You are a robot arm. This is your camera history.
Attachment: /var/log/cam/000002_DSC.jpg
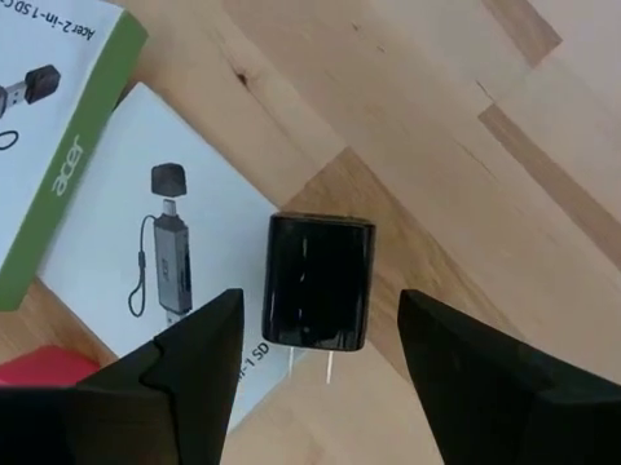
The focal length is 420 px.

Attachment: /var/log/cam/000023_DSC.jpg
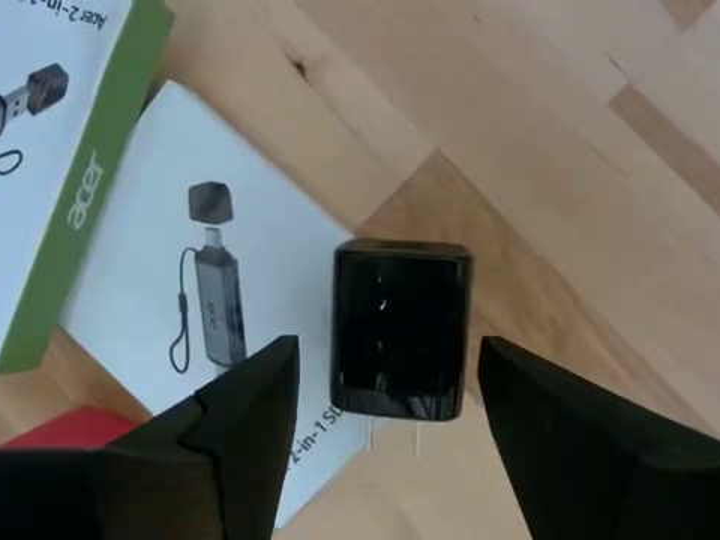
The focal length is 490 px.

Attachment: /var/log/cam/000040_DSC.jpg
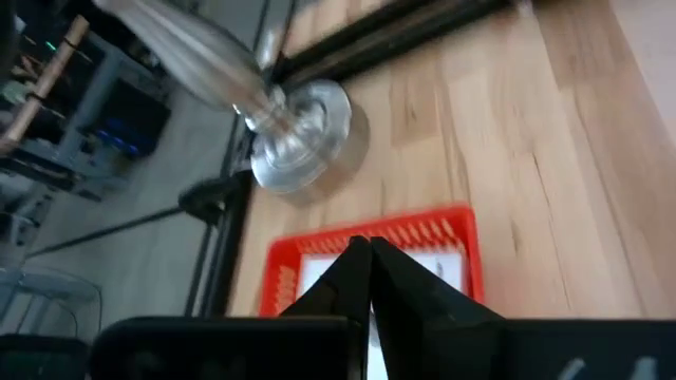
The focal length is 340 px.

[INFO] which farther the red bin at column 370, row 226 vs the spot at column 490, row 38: The spot at column 490, row 38.
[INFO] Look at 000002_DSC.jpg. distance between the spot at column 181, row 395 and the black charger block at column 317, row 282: 6.5 cm.
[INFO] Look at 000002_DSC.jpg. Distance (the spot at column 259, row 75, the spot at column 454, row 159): 8.4 cm.
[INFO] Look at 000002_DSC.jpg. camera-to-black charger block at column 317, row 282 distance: 12.2 cm.
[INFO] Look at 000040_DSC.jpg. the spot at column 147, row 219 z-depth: 258.3 cm.
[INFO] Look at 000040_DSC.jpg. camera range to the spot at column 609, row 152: 20.2 cm.
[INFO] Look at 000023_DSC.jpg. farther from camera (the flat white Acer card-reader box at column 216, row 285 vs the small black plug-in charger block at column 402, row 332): The flat white Acer card-reader box.
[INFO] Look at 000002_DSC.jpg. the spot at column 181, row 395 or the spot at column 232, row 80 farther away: The spot at column 232, row 80.
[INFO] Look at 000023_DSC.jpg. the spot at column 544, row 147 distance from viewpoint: 14.8 cm.
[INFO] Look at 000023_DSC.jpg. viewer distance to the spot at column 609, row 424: 6.6 cm.
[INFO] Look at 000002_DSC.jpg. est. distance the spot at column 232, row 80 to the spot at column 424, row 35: 7.8 cm.
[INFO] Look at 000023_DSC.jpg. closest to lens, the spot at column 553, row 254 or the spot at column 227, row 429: The spot at column 227, row 429.
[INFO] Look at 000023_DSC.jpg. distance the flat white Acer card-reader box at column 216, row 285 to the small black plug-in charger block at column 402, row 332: 6.4 cm.
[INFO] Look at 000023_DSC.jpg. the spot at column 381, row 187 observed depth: 15.4 cm.
